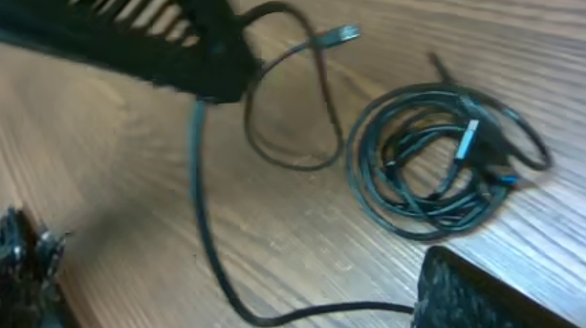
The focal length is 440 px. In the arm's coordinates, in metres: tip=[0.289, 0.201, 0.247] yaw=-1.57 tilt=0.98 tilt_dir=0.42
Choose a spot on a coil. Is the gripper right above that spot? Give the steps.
Coil: pixel (443, 162)
Where the gripper would land: (435, 297)
Offset right in the picture ≈ 0.021 m
Offset up in the picture ≈ 0.091 m
Picture right, in the arm's axes = (cos(yaw), sin(yaw)) = (cos(-1.57), sin(-1.57)) = (0.001, -1.000)
Picture up, in the arm's axes = (-sin(yaw), cos(yaw)) = (1.000, 0.001)
Move = offset right × picture right + offset up × picture up = 0.021 × (0.001, -1.000) + 0.091 × (1.000, 0.001) = (0.091, -0.021) m
Goal = tip + move = (0.289, 0.201) + (0.091, -0.021) = (0.380, 0.180) m
Distance to move = √(0.091² + (-0.021)²) = 0.093 m
Lined up (within 0.02 m)? 0.093 ≥ 0.02, so no
